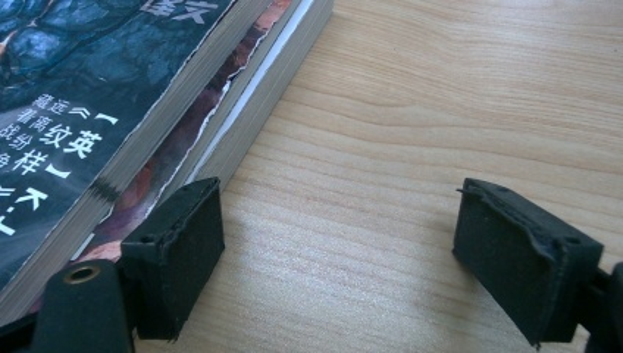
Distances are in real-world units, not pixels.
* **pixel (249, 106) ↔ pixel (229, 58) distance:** 1.8 cm
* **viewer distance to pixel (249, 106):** 10.9 cm
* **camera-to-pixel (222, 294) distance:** 9.6 cm
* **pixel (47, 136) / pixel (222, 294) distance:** 6.4 cm
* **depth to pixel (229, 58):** 10.9 cm
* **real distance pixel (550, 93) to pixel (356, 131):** 8.6 cm
